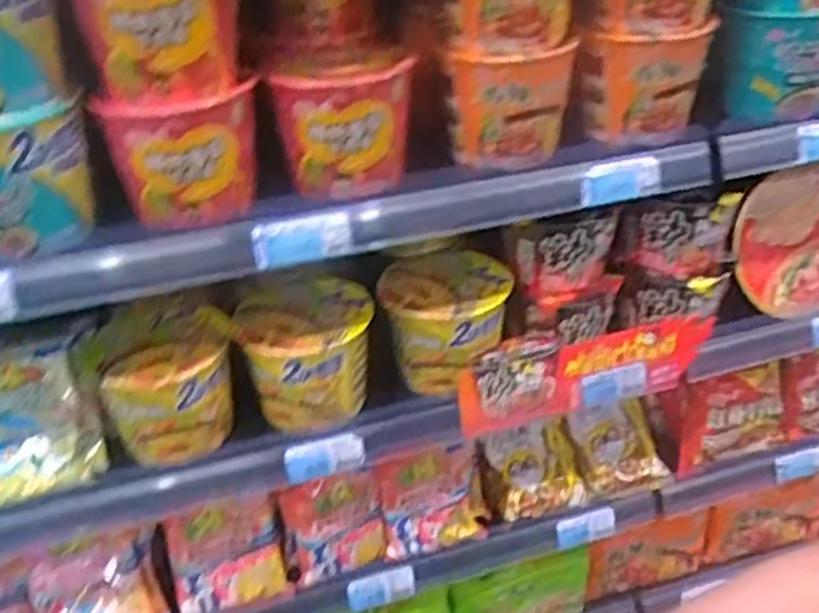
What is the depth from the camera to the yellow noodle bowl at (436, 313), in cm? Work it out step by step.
Opposite edges: (446, 248), (446, 396)
Actual size across the view ≈ 16.0 cm
Size in pixels = 396 − 248 = 148 px
Focal length ≈ 810 px
Depth = focal length × actual size / size in pixels = 810 × 16.0 / 148 = 87.6 cm
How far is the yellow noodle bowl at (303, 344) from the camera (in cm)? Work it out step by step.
Opposite edges: (302, 274), (302, 432)
Actual size across the view ≈ 16.6 cm
Size in pixels = 432 − 274 = 158 px
Depth = focal length × actual size / size in pixels = 810 × 16.6 / 158 = 85.1 cm
